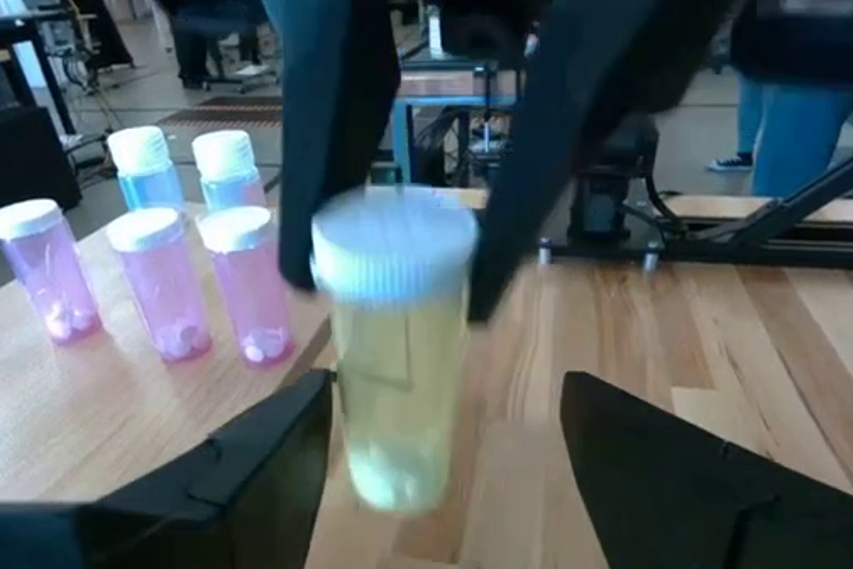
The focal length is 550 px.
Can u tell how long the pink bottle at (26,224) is Best guess, 6 cm.
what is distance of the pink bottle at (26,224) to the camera It's roughly 22 cm from the lens.
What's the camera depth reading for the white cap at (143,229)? 21 cm, roughly.
